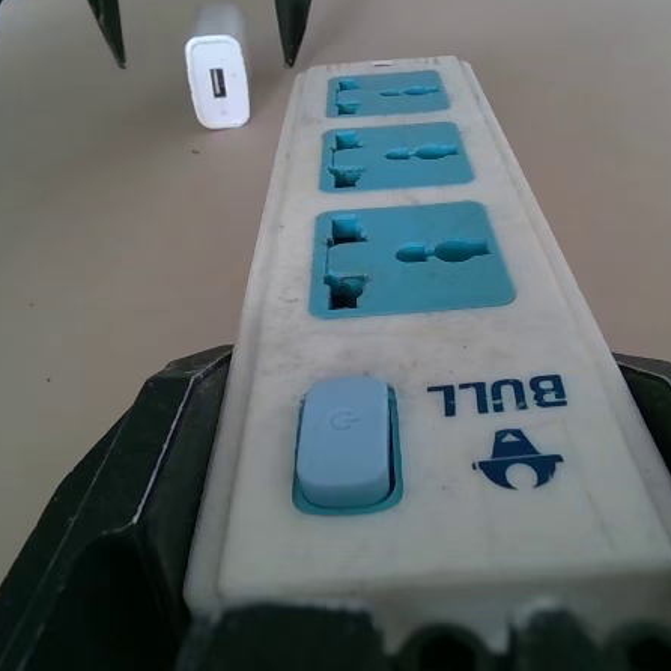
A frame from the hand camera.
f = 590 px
Q1. Using the white charger as the anchor, say whether the switch is right or left of it in the image.
A1. right

Q2. which way would the power strip have to go, left or right, to be in the middle of the frame horizontally?
A2. left

Q3. Is the white charger supposed to come closer to the camera or go farther from the camera to get to the switch?
A3. closer

Q4. Compared with 2.3 cm, is the switch wider?
A4. nope

